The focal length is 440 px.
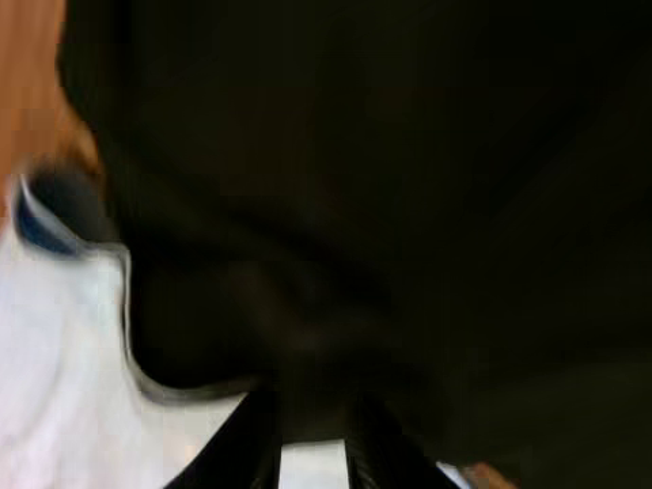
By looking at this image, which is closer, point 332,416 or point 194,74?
point 194,74

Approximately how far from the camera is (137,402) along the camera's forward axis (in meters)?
0.205

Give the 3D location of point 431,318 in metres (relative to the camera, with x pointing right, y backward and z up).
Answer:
(0.034, -0.144, -0.024)

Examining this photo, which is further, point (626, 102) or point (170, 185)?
point (170, 185)

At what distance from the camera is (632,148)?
0.382 feet

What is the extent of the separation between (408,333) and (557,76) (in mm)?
86

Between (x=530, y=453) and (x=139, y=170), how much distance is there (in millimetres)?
167

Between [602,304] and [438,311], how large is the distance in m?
0.048

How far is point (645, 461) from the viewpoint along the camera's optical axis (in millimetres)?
153

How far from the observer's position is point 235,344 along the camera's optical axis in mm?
160

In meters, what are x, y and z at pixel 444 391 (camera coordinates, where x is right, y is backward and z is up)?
(0.040, -0.152, -0.050)

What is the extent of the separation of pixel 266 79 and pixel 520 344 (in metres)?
0.113

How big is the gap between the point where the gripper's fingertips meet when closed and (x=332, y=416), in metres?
0.076

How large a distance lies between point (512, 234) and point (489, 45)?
5.2 cm

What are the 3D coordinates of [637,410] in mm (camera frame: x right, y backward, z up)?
(101, -145, -54)

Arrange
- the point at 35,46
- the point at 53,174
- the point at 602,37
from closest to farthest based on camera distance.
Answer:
the point at 602,37, the point at 35,46, the point at 53,174

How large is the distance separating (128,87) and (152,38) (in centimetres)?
1.7

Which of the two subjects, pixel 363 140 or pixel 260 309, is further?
pixel 260 309

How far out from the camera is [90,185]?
152 millimetres

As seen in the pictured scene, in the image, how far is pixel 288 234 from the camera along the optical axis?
0.145 m

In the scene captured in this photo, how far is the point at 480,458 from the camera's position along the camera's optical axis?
0.160 meters

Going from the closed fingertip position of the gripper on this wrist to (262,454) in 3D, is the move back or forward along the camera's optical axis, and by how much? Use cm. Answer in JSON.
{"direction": "back", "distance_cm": 1.9}

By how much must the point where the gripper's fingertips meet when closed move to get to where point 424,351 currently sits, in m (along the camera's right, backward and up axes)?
(0.036, -0.053, -0.001)

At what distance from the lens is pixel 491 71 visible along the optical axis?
0.114m

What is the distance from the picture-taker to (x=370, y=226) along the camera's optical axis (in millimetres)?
137

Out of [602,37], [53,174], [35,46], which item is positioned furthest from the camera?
[53,174]

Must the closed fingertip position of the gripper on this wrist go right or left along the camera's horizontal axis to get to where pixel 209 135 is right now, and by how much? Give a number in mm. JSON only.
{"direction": "left", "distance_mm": 33}
